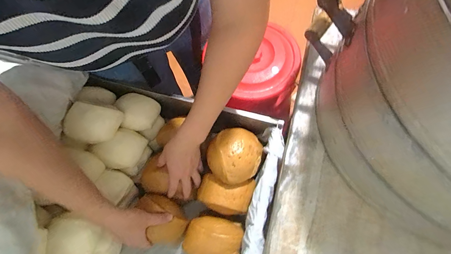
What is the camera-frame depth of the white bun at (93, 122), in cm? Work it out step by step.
Edges: (64, 118), (118, 129)
Real size across the line of sight ≈ 11.3 cm
Size in pixels = √((118 - 64)² + (129 - 118)²) = 55 px
Focal length ≈ 240 px
Depth = focal length · real size / size in pixels = 240 · 11.3 / 55 = 49.3 cm
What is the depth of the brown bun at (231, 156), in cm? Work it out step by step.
Edges: (235, 127), (235, 184)
Real size across the line of sight ≈ 12.0 cm
Size in pixels = 184 - 127 = 57 px
Depth = focal length · real size / size in pixels = 240 · 12.0 / 57 = 50.5 cm
